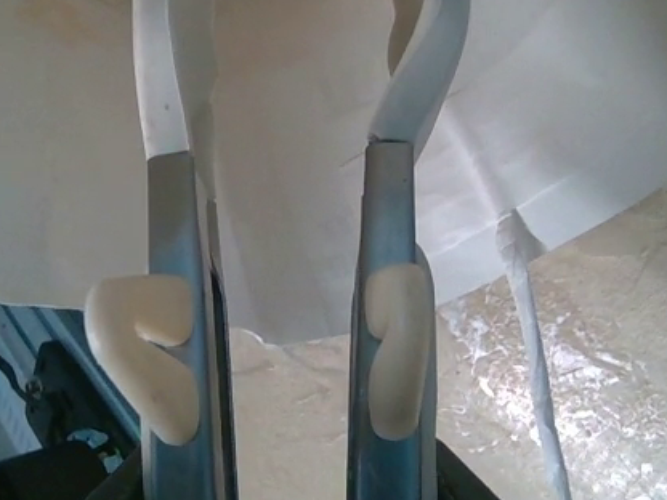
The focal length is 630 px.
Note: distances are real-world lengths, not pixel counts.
### Tell me the distance between point (249, 40) and point (194, 141). Reply in plain English.
Around 177 mm, point to point.

### Along the viewing direction, how far away is point (416, 273)? Reply in plain English.
Around 76 mm.

### Please report the distance between the lens and point (646, 111). Reply in plain English.
173 mm or so.

### Give me the depth of point (249, 40). Reply in plain English.
That's 251 mm.

### From the camera, how far is point (206, 2)? Reply in plain English.
Roughly 95 mm.

### please estimate depth for point (194, 141)
Reply in plain English.
The camera is 88 mm from point (194, 141).

### Is point (409, 282) at less than 100 mm from the camera?
yes

